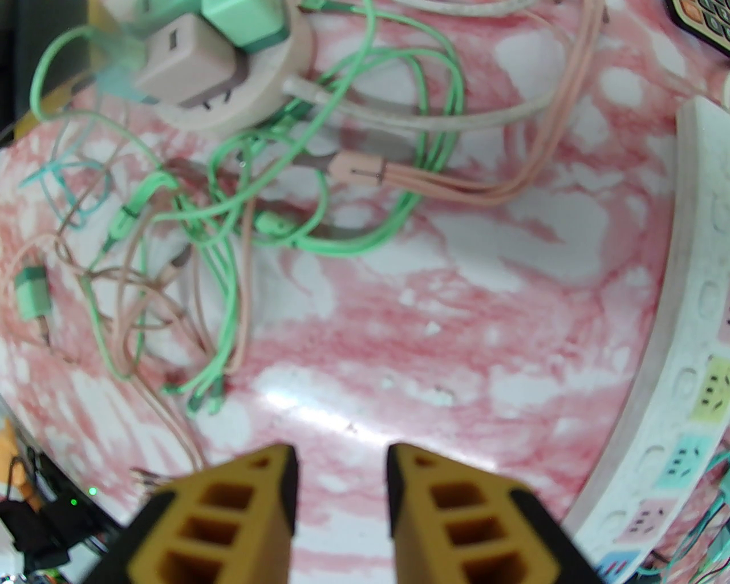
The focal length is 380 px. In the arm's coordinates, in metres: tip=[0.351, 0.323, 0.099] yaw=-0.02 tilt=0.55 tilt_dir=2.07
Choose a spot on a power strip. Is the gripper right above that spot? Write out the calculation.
Power strip: pixel (249, 104)
Going straight down, the gripper lands at: (404, 374)
Error right in the image ≈ -0.065 m
Error up in the image ≈ 0.131 m
Image right, in the arm's axes = (cos(yaw), sin(yaw)) = (cos(-0.02), sin(-0.02)) = (1.000, -0.020)
Image up, in the arm's axes = (-sin(yaw), cos(yaw)) = (0.020, 1.000)
Move = error right * image right + error up * image up = -0.065 * (1.000, -0.020) + 0.131 * (0.020, 1.000) = (-0.062, 0.132) m
New position = tip + move = (0.351, 0.323) + (-0.062, 0.132) = (0.289, 0.455) m
Distance to move = sqrt((-0.062)^2 + 0.132^2) = 0.146 m
Lined up (within 0.02 m)? 0.146 >= 0.02, so no
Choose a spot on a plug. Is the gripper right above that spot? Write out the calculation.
Plug: pixel (194, 64)
Going straight down, the gripper lands at: (404, 374)
Error right in the image ≈ -0.073 m
Error up in the image ≈ 0.140 m
Image right, in the arm's axes = (cos(yaw), sin(yaw)) = (cos(-0.02), sin(-0.02)) = (1.000, -0.020)
Image up, in the arm's axes = (-sin(yaw), cos(yaw)) = (0.020, 1.000)
Move = error right * image right + error up * image up = -0.073 * (1.000, -0.020) + 0.140 * (0.020, 1.000) = (-0.070, 0.141) m
New position = tip + move = (0.351, 0.323) + (-0.070, 0.141) = (0.281, 0.464) m
Distance to move = sqrt((-0.070)^2 + 0.141^2) = 0.157 m
Lined up (within 0.02 m)? 0.157 >= 0.02, so no
